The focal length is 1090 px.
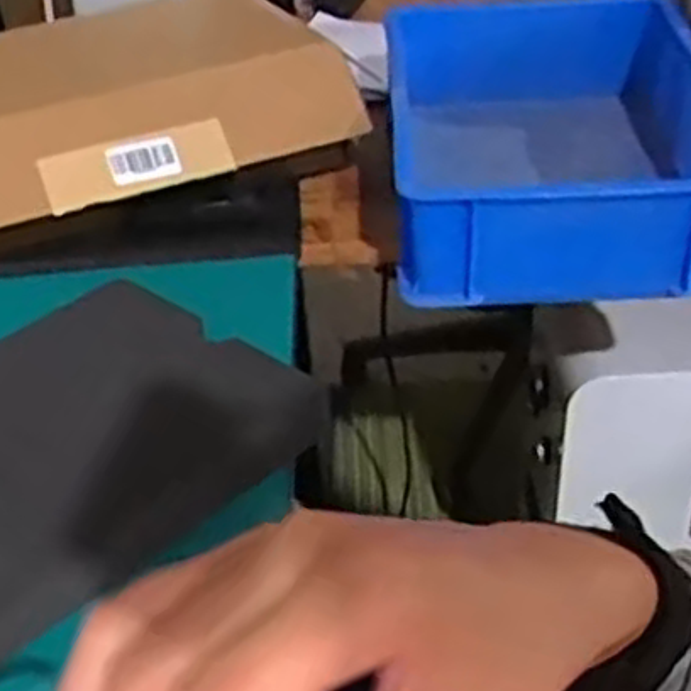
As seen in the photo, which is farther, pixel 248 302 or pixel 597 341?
pixel 597 341

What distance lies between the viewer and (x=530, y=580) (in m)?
0.26

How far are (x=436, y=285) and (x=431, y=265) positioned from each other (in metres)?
0.01

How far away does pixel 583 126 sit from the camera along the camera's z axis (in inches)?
38.19

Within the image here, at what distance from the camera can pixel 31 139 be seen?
0.81 m

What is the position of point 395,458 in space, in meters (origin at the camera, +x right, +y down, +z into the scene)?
(0.075, 0.169, 1.631)

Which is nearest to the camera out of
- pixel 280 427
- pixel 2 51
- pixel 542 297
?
pixel 280 427

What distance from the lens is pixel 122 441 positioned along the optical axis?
1.894 ft

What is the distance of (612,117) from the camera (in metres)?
0.95

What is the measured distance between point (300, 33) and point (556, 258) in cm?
33.2

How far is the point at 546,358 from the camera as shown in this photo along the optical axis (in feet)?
3.50

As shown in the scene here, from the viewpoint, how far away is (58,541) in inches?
20.29

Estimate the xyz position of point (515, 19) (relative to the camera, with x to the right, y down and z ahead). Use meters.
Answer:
(0.147, -0.281, 0.969)

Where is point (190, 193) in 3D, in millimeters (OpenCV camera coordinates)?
(-116, -113, 821)

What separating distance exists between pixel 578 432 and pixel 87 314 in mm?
529

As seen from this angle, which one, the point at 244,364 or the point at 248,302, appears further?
the point at 248,302

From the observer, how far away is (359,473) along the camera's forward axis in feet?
5.31

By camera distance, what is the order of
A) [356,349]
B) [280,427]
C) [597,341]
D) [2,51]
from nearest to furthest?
[280,427] < [2,51] < [597,341] < [356,349]

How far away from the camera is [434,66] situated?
93.6cm

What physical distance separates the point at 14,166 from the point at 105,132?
2.93 inches

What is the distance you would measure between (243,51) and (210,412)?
449 millimetres

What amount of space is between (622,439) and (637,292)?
27.8 centimetres

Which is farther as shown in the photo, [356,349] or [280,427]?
[356,349]
